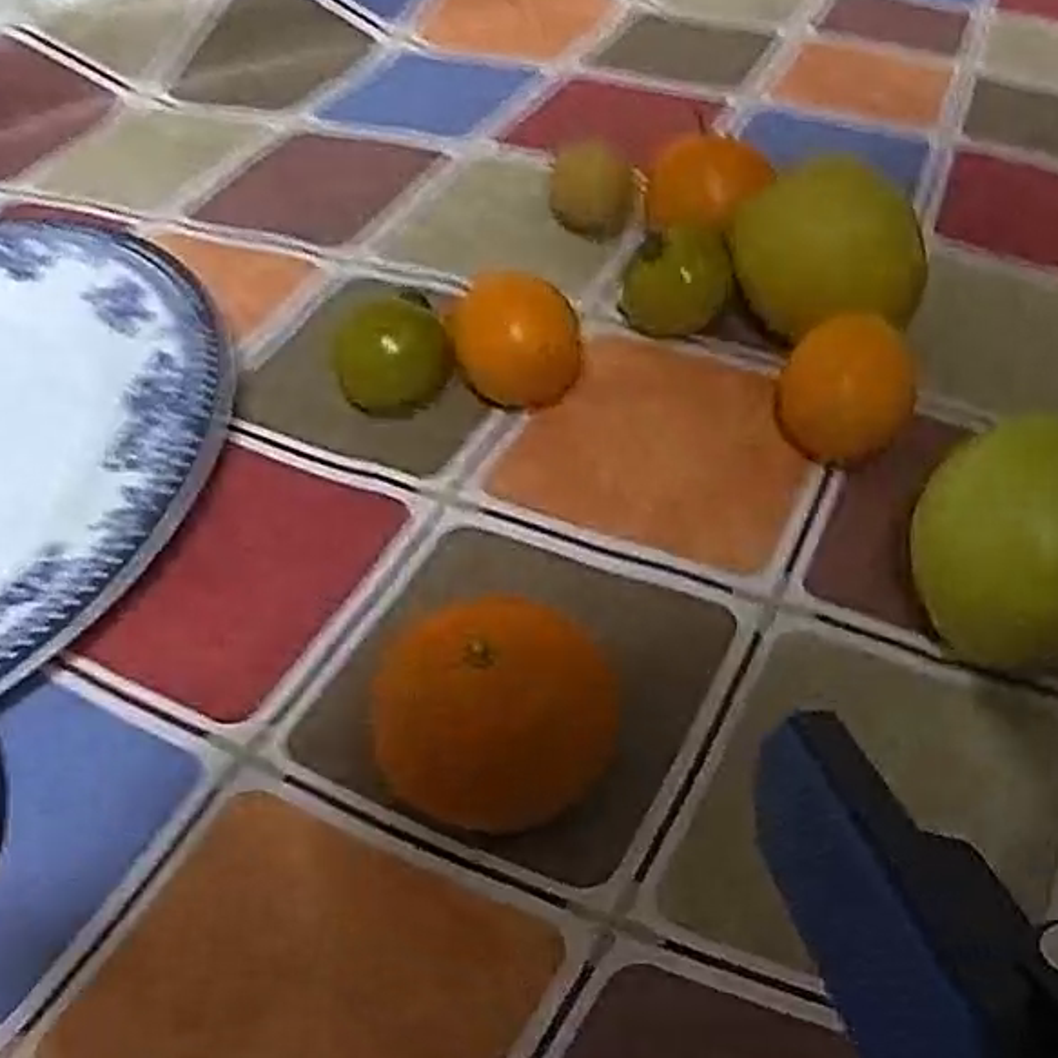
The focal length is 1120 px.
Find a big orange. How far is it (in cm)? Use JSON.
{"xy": [496, 710], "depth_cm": 17.4}
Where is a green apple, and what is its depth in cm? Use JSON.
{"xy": [1028, 541], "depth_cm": 17.3}
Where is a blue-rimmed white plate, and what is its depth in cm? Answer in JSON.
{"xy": [102, 538], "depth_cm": 24.0}
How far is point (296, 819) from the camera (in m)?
0.20
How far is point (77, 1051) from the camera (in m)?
0.16
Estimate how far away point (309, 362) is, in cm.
29.9
